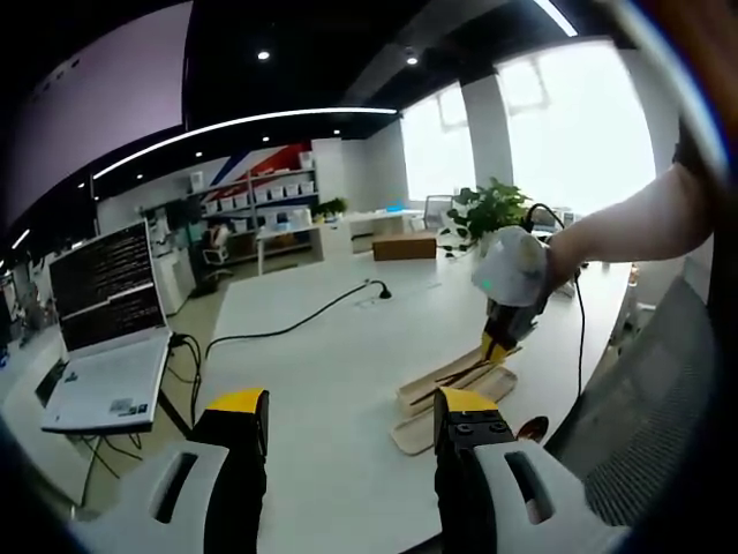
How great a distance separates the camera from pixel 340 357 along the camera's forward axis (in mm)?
498

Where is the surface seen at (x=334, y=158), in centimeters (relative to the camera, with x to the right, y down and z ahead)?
(-68.4, -310.9, 570.3)

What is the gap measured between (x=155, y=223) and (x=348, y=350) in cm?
524.6

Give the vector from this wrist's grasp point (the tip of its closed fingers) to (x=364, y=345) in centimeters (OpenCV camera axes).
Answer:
(1.0, 9.5, 40.5)

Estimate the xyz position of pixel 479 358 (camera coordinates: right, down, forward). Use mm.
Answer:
(226, 150, 414)

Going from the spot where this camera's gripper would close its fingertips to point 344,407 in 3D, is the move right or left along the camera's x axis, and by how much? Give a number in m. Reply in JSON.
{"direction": "left", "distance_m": 0.026}

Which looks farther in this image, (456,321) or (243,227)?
(243,227)

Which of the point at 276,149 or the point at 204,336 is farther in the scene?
the point at 276,149

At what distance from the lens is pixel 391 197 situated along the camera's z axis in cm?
549.8

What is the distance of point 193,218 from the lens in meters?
3.568

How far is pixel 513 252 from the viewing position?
0.619 ft

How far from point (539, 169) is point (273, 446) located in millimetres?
3217

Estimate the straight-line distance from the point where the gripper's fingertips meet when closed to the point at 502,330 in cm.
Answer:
24.1

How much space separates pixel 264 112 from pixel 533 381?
17.990 feet

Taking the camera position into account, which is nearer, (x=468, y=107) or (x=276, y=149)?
(x=468, y=107)

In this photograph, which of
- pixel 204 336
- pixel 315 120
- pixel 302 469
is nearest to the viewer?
pixel 302 469

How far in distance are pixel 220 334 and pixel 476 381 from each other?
2.191ft

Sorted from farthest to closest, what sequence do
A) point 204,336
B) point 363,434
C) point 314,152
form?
1. point 314,152
2. point 204,336
3. point 363,434

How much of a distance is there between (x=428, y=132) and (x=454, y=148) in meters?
0.800

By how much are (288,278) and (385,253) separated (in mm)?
466

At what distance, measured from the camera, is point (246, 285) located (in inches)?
41.25

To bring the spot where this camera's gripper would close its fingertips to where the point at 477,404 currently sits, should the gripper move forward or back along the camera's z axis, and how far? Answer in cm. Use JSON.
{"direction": "back", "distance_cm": 3.9}

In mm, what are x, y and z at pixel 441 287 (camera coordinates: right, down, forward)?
(264, 26, 784)

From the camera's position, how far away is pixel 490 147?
258.2 cm

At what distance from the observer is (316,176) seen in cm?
559.8

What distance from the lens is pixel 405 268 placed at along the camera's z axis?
40.22 inches

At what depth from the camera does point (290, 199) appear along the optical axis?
5.438m
